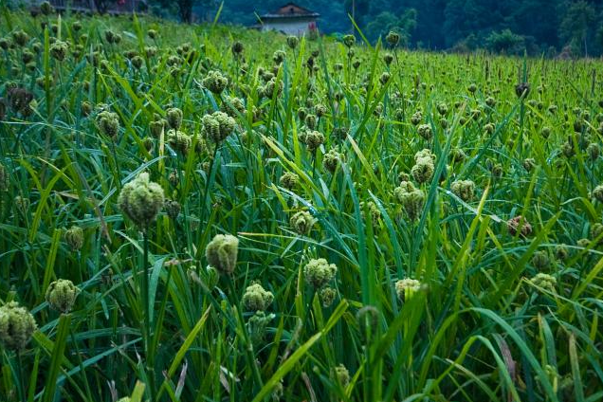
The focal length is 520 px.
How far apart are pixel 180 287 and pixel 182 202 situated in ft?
1.05

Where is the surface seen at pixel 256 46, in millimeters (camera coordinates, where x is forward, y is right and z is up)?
(6582, -572, 1968)

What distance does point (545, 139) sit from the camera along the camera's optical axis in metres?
2.28

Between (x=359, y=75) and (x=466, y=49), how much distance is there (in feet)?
20.9

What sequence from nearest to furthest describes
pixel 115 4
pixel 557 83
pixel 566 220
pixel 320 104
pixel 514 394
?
pixel 514 394 < pixel 566 220 < pixel 320 104 < pixel 557 83 < pixel 115 4

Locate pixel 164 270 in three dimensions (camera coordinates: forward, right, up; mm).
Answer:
(1174, -303, -154)

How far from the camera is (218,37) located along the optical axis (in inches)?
306

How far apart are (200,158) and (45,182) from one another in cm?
44

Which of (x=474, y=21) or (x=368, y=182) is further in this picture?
(x=474, y=21)

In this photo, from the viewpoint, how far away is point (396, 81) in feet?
12.0

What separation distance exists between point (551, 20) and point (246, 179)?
78.7 metres

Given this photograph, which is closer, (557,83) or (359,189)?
(359,189)

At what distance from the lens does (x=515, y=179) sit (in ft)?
5.50

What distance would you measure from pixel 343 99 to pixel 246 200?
1.31 metres

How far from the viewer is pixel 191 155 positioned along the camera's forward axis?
1.16m

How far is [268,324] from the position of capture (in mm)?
1134

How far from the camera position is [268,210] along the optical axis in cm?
151

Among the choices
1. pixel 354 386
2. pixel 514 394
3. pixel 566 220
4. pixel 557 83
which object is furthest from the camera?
pixel 557 83

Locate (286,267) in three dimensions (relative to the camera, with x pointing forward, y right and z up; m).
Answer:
(1.17, -0.03, -0.15)

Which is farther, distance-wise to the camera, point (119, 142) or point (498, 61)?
point (498, 61)

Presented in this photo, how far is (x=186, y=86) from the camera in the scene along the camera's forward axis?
6.66ft

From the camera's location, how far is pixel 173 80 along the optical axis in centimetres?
278

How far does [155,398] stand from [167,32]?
7.08m
